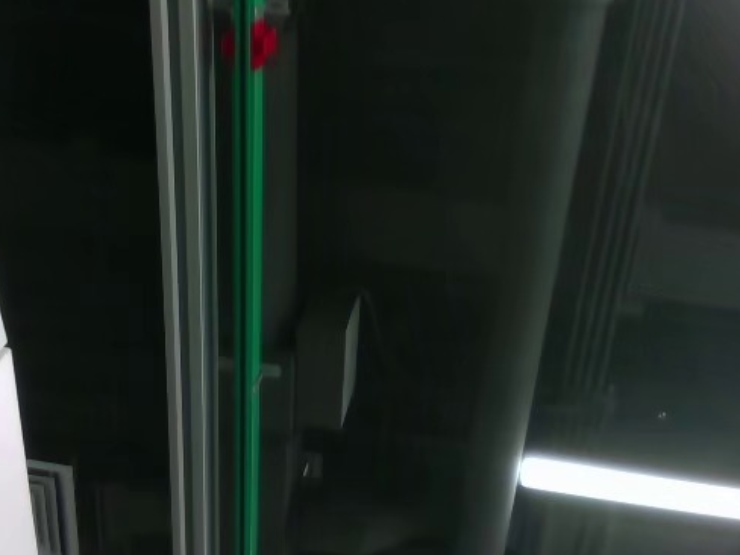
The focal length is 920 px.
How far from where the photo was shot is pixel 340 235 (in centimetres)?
228.9

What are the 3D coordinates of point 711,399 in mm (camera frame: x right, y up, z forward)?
(894, -320, 2450)

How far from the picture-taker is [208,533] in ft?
7.311

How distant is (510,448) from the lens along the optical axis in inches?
95.85

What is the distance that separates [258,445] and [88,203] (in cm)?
71.3

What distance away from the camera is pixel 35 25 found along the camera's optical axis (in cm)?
209.0

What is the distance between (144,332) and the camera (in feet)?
7.660

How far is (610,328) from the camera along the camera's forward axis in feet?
7.859

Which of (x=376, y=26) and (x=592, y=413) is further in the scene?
(x=592, y=413)

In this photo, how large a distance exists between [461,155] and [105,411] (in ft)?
3.649

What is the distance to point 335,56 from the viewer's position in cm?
212.0

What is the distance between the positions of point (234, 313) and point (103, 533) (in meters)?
0.825

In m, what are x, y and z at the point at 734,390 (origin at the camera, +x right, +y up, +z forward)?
(0.946, -0.293, 2.430)

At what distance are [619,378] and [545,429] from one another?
0.810 ft

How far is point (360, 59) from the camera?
2.118 meters

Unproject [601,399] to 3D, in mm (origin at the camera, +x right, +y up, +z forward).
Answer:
(616, -326, 2481)

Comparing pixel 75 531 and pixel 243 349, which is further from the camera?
pixel 75 531

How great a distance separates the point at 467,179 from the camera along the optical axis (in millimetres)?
2201

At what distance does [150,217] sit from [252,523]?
77.5 cm

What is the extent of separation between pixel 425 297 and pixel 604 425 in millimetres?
629
